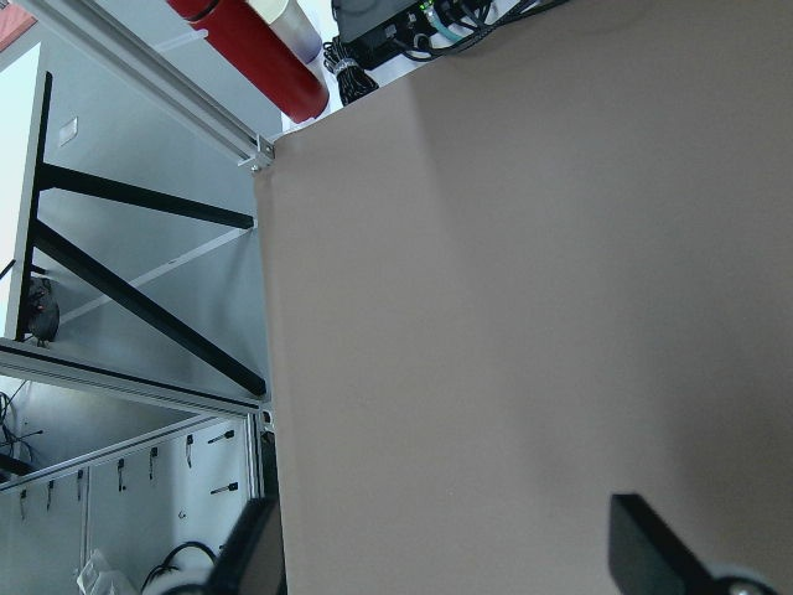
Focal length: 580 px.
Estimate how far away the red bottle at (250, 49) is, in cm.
65.0
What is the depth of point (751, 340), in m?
0.396
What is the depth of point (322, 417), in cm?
53.8
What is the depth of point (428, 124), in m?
0.584
